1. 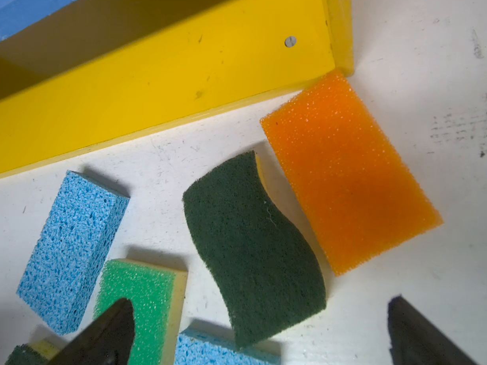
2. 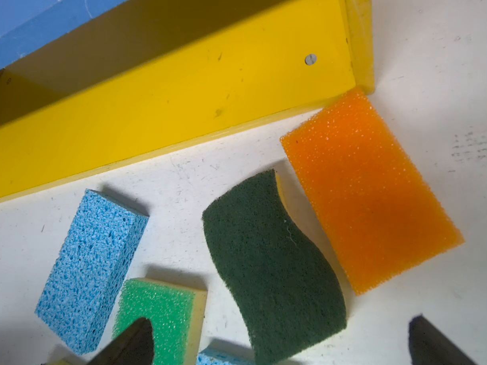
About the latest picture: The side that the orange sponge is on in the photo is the right.
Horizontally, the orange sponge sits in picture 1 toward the right.
